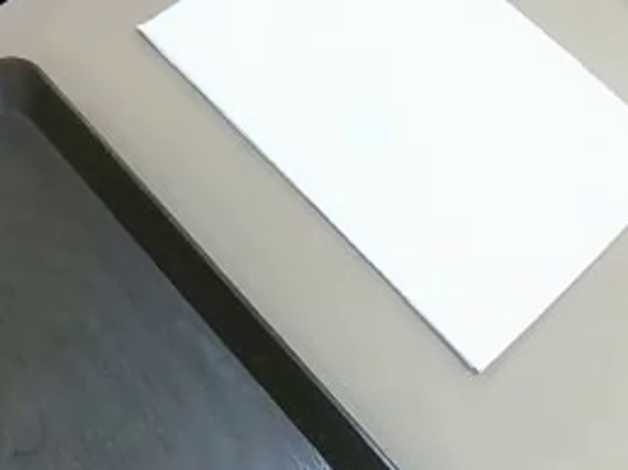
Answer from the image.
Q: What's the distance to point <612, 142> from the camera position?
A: 0.553 m.
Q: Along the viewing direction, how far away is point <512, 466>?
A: 0.456 m.
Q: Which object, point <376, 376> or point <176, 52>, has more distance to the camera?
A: Point <176, 52>.
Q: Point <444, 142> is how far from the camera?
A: 0.536 m.
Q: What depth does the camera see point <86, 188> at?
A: 0.491 m.
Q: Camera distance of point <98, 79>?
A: 0.528 m.
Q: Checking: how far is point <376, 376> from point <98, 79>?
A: 0.247 m.
